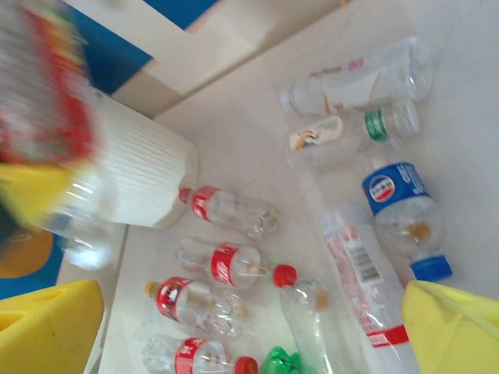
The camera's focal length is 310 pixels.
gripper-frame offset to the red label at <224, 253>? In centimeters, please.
3.9 cm to the left, then 21.4 cm down, then 28.4 cm forward
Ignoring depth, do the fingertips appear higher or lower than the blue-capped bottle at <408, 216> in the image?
lower
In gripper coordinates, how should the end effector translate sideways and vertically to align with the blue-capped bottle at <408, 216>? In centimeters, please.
14.9 cm to the right, then 8.2 cm down
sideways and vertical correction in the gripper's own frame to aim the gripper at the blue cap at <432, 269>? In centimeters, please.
16.2 cm to the right, then 11.6 cm down
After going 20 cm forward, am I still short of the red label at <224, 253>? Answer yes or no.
yes
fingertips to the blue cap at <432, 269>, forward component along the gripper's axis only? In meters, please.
0.142 m
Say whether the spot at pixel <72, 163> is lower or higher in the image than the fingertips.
higher
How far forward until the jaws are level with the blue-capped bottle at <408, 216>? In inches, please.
7.0 in
